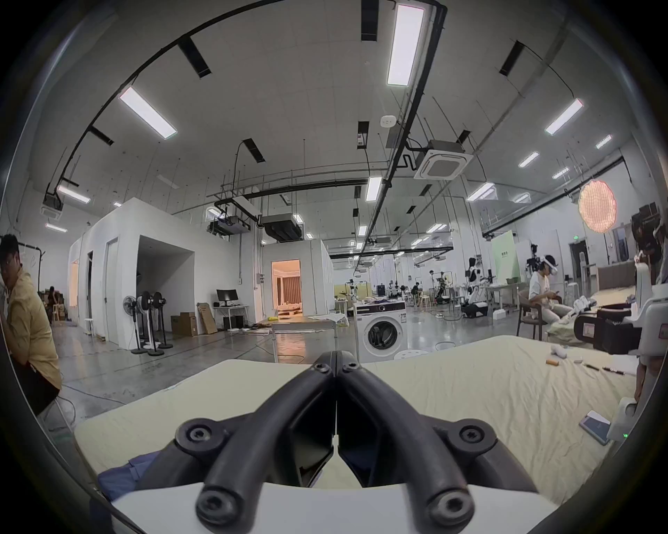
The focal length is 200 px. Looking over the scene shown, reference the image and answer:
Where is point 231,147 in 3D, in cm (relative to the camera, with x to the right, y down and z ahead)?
(-308.8, -360.0, 471.0)

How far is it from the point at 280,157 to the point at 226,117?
7.475 ft

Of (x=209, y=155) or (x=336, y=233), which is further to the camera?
(x=336, y=233)

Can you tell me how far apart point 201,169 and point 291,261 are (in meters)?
4.869

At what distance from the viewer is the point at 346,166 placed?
20.615ft

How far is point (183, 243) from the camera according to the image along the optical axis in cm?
427.4

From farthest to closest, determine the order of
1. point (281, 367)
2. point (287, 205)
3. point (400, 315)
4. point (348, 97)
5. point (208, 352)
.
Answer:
point (287, 205), point (348, 97), point (208, 352), point (400, 315), point (281, 367)

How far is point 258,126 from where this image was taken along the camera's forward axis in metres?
4.140

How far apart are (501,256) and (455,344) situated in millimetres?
3733

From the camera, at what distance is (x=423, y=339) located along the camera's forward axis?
335.1 centimetres

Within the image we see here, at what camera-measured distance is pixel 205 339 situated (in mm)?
4041

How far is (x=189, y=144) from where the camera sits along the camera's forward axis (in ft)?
13.182

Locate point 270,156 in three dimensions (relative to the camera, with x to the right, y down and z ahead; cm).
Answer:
(-205.9, -353.7, 546.7)

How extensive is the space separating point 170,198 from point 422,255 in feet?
38.059

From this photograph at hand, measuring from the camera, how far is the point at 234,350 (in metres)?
3.287

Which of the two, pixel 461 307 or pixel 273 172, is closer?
pixel 461 307

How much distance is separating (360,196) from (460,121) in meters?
5.303

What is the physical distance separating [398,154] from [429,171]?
74.5 cm

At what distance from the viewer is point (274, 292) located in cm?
739.1

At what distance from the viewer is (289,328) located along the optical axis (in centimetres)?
214.3

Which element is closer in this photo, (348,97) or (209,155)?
(348,97)

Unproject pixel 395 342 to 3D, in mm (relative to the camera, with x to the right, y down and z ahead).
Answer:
(718, 894, 2154)

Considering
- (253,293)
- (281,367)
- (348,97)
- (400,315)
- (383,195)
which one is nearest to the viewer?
(281,367)
